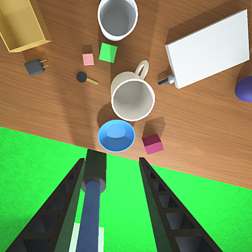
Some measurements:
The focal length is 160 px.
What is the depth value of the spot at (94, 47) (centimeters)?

38.5

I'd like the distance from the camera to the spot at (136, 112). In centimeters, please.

38.6

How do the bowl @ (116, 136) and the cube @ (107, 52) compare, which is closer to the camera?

cube

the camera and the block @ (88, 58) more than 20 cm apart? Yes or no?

Yes

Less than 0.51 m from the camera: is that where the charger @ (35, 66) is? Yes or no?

Yes

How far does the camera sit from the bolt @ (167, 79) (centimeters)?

42.3

